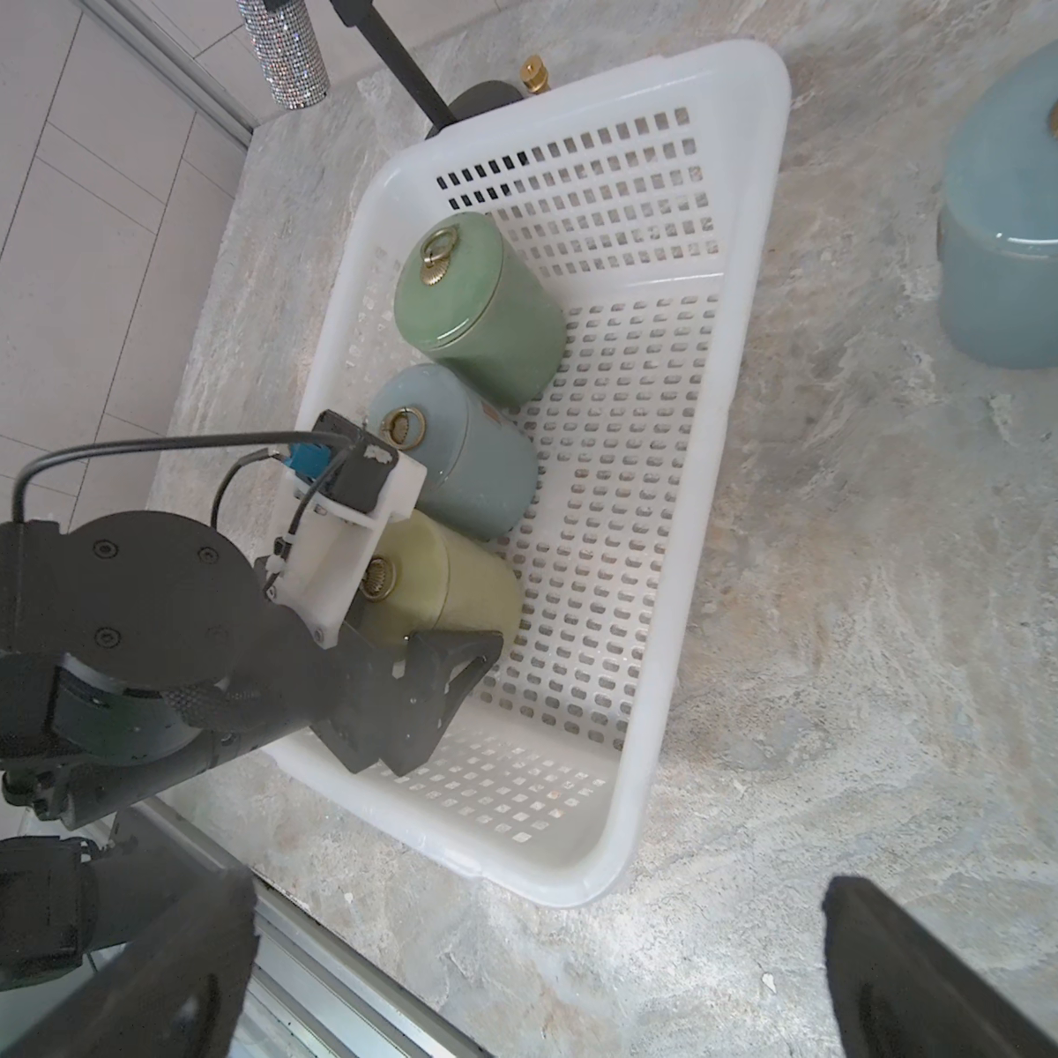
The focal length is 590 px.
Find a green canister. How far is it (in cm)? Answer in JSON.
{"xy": [481, 317], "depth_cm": 33.6}
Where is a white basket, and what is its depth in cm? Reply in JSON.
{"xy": [622, 174], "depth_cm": 32.4}
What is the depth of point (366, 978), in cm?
39.2
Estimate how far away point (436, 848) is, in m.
0.260
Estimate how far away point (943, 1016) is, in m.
0.068
